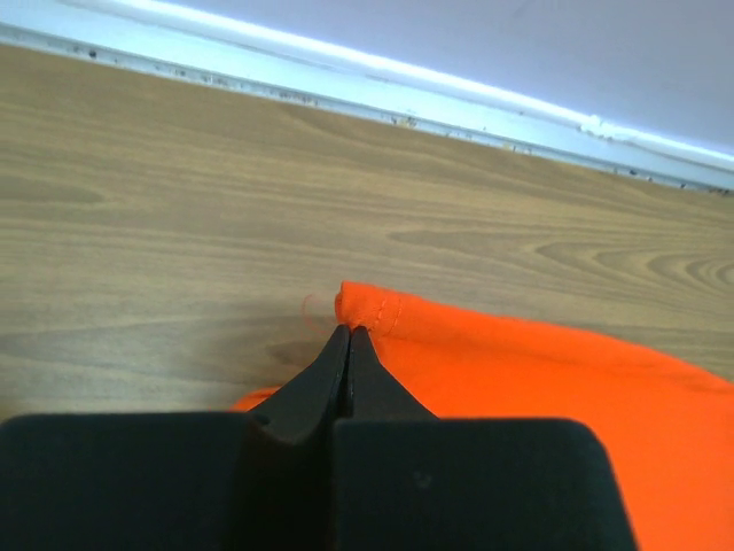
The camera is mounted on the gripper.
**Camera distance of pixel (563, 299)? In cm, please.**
28.6 cm

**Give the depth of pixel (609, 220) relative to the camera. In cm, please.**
30.9 cm

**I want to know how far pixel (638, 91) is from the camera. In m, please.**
0.302 m

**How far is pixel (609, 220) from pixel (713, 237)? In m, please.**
0.098 m

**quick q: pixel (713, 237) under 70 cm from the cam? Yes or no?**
Yes

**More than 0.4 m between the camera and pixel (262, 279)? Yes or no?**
No

